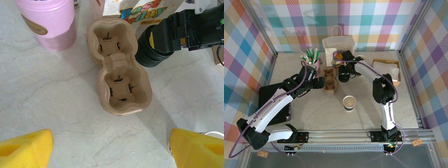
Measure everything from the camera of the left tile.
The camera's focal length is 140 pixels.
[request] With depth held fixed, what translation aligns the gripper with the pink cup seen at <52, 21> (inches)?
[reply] left: 4, up: 3
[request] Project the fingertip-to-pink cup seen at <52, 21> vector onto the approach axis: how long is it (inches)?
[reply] 8
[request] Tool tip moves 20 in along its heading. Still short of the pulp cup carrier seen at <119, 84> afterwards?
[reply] no
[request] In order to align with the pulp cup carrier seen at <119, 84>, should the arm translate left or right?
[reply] right
